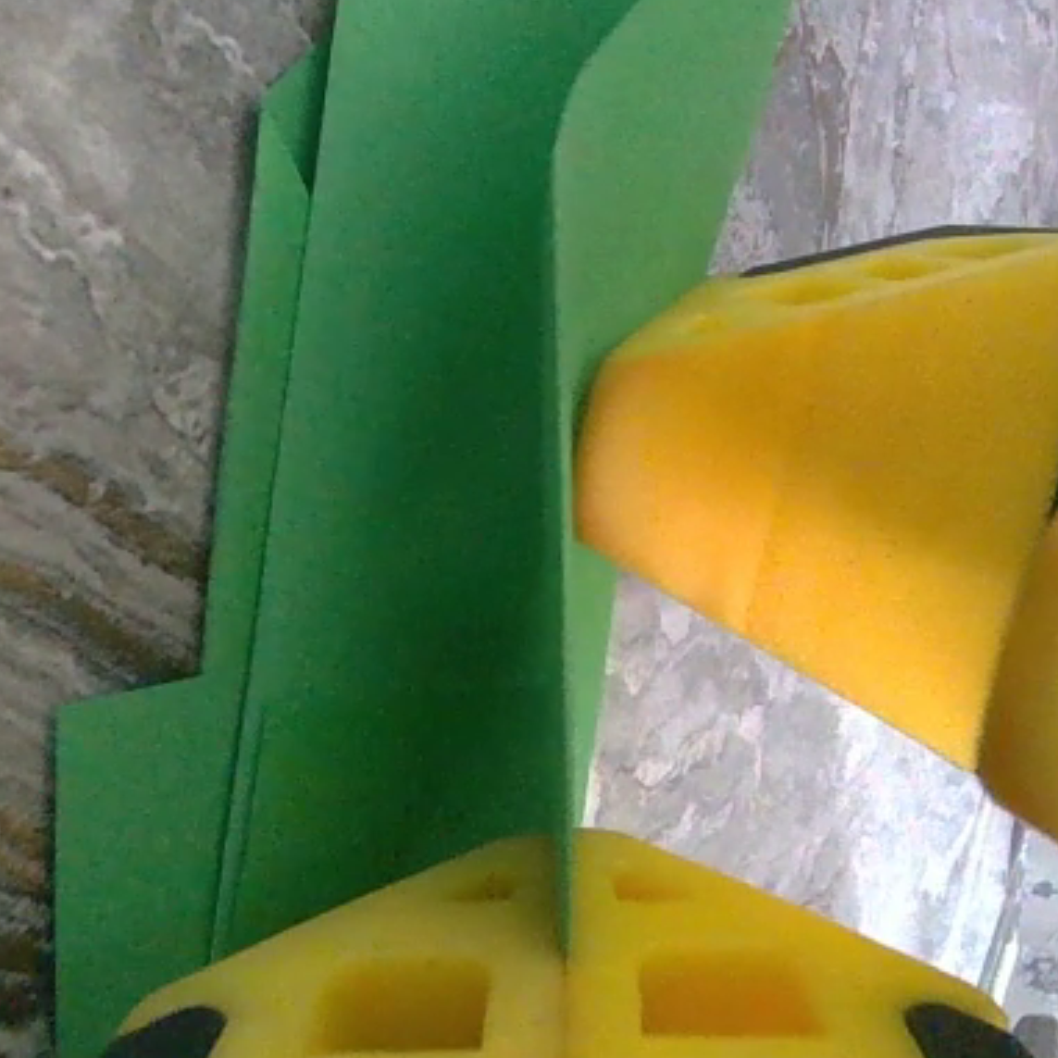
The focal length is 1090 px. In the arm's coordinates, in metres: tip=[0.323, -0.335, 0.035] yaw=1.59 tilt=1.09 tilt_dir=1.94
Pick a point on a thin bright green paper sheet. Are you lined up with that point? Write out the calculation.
Thin bright green paper sheet: pixel (562, 18)
Where the gripper would land if it went straight down: (427, 858)
Error right in the picture: about 0.020 m
Error up in the picture: about 0.078 m
Picture right, in the arm's axes = (cos(yaw), sin(yaw)) = (cos(1.59), sin(1.59)) = (-0.019, 1.000)
Picture up, in the arm's axes = (-sin(yaw), cos(yaw)) = (-1.000, -0.019)
Move = error right * picture right + error up * picture up = 0.020 * (-0.019, 1.000) + 0.078 * (-1.000, -0.019) = (-0.078, 0.019) m
Target = tip + move = (0.323, -0.335) + (-0.078, 0.019) = (0.245, -0.316) m
Distance to move = sqrt((-0.078)^2 + 0.019^2) = 0.080 m
Lined up (within 0.02 m)? 0.080 >= 0.02, so no
